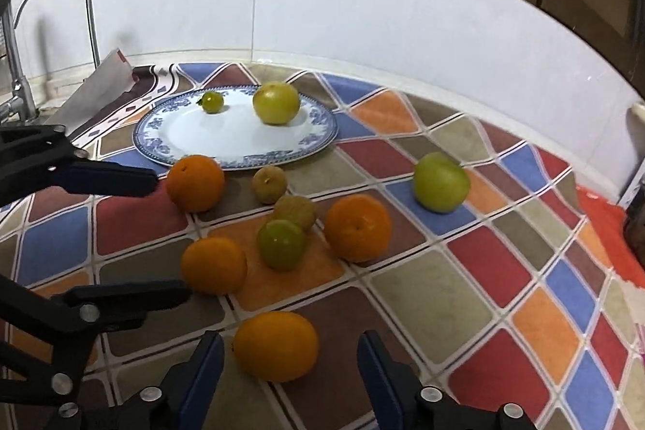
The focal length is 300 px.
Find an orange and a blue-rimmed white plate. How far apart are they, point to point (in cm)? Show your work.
Orange: pixel (213, 265), depth ≈ 14.7 cm
Blue-rimmed white plate: pixel (320, 136), depth ≈ 27.0 cm
Gap in the image plane ≈ 13.7 cm
Depth gap = 27.0 - 14.7 = 12.3 cm
Distance = sqrt(gap in the image plane^2 + depth gap^2) = sqrt(13.7^2 + 12.3^2) = 18.4 cm
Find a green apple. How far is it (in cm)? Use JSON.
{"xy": [441, 182], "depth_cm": 20.3}
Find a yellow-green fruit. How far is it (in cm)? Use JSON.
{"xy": [276, 103], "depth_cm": 27.1}
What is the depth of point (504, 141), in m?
0.31
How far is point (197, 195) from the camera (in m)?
0.19
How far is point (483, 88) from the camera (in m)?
0.30
